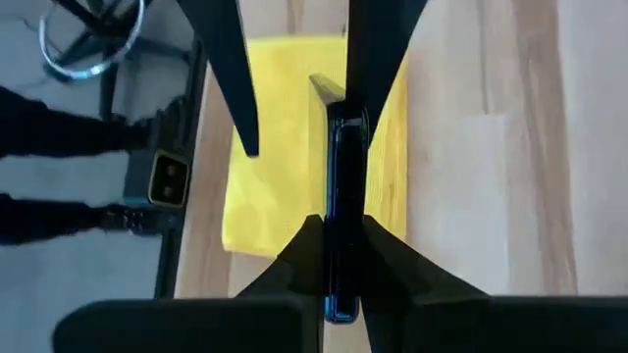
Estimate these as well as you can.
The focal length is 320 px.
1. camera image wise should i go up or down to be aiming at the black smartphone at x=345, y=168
up
